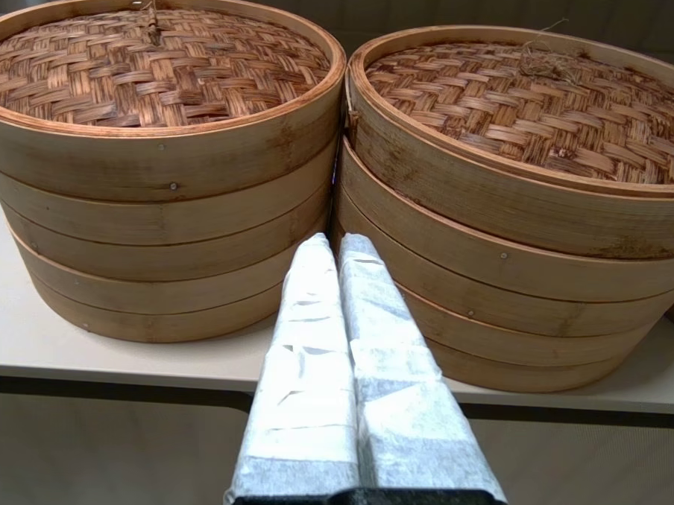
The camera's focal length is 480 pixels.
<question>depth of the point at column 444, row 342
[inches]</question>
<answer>12.8 inches</answer>
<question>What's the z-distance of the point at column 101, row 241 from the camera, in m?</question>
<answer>0.270 meters</answer>
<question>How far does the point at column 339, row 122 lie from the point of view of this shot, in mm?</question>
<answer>325 millimeters</answer>
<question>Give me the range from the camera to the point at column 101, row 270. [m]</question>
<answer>0.287 meters</answer>
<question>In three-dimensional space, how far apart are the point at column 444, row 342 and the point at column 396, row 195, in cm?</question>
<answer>10.6 centimeters</answer>
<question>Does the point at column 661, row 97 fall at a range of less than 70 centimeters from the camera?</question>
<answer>yes</answer>
